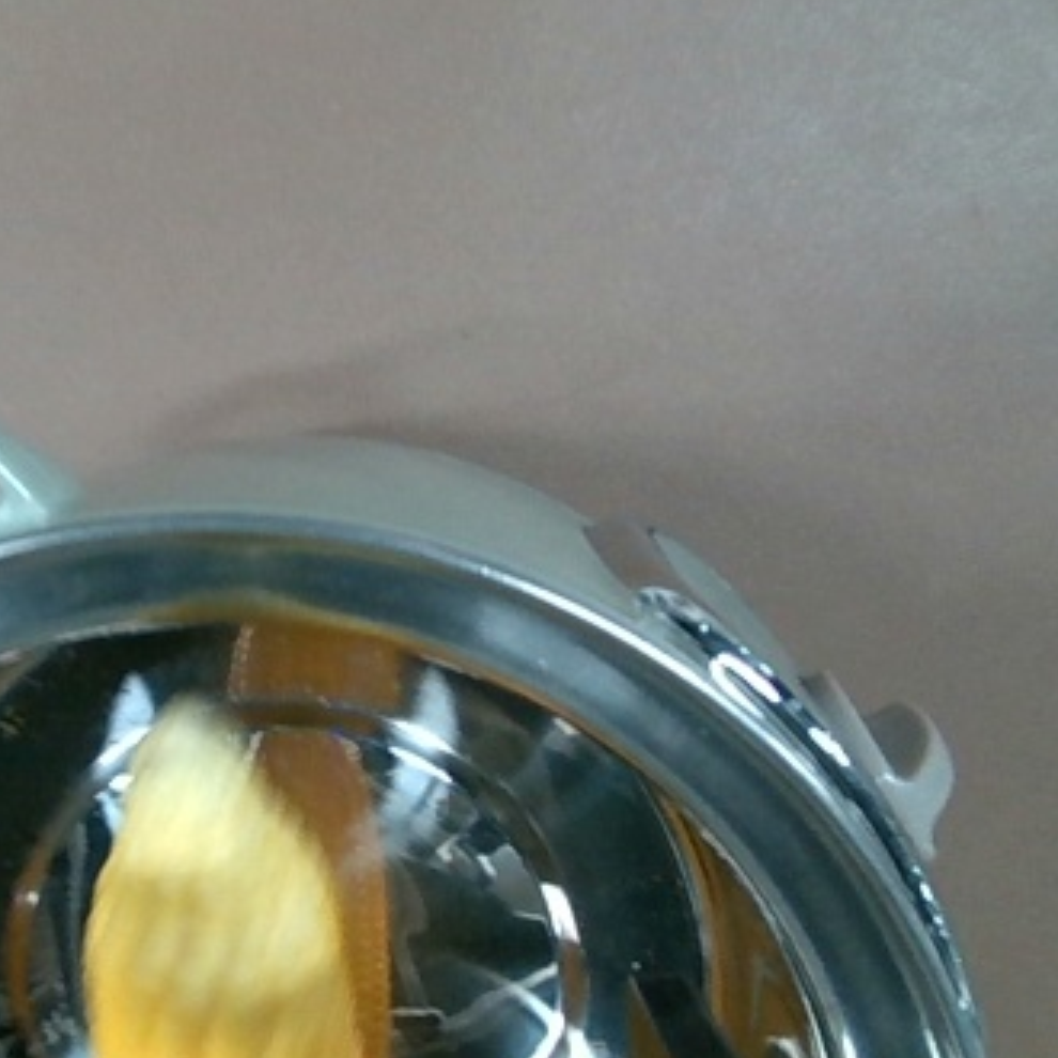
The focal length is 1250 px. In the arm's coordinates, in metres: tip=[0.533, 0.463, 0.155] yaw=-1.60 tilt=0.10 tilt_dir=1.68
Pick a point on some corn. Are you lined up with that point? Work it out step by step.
Corn: at (235, 1049)
Going straight down, the gripper lands at: (295, 912)
Error right in the image ≈ -0.008 m
Error up in the image ≈ -0.019 m
Image right, in the arm's axes = (cos(yaw), sin(yaw)) = (cos(-1.60), sin(-1.60)) = (-0.029, -1.000)
Image up, in the arm's axes = (-sin(yaw), cos(yaw)) = (1.000, -0.029)
Move = error right · image right + error up · image up = -0.008 · (-0.029, -1.000) + (-0.019) · (1.000, -0.029) = (-0.019, 0.009) m
Target = tip + move = (0.533, 0.463) + (-0.019, 0.009) = (0.514, 0.472) m
Length of the move = √((-0.019)² + 0.009²) = 0.021 m
Lined up (within 0.02 m)? 0.021 ≥ 0.02, so no
